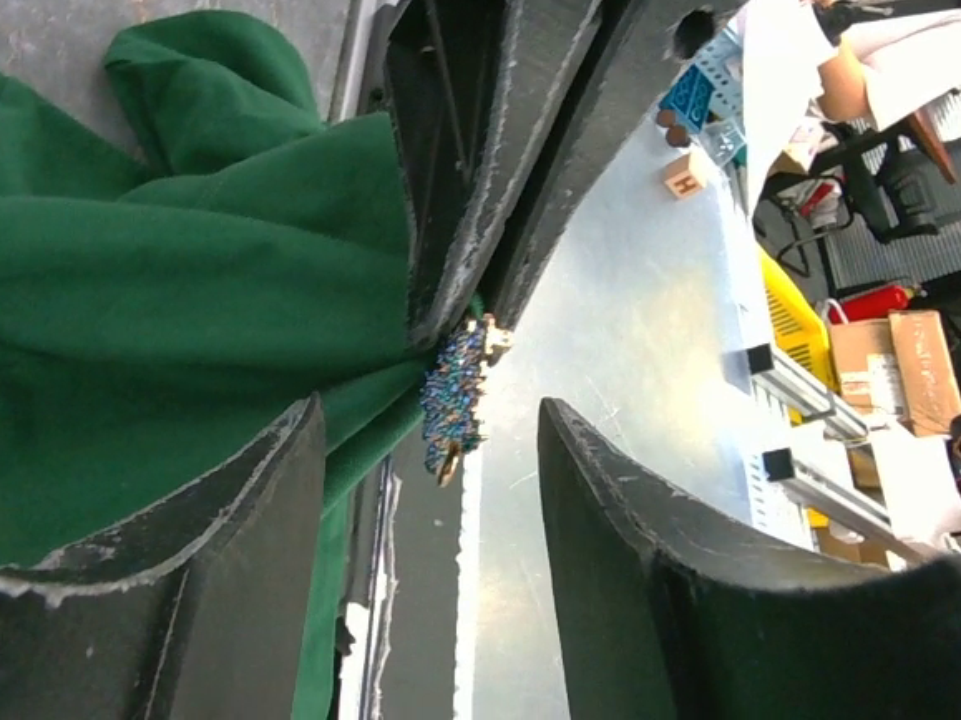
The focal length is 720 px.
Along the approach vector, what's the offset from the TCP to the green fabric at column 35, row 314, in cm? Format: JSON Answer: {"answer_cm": 5.7}
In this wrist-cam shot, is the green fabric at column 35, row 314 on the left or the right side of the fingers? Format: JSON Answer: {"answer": "left"}
